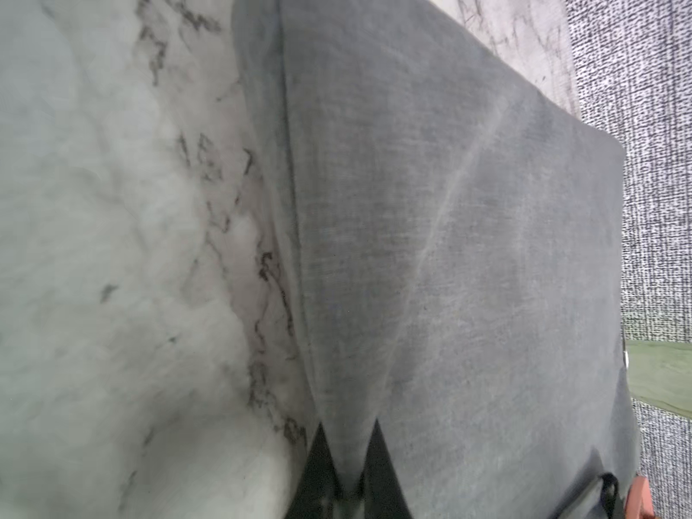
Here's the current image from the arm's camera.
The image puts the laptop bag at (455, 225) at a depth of 116 millimetres.
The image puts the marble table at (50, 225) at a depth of 67 millimetres.
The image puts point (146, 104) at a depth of 78 millimetres.
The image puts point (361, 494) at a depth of 67 millimetres.
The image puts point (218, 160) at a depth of 89 millimetres.
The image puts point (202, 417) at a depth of 87 millimetres.
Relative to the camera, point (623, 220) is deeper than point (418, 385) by 257 millimetres.
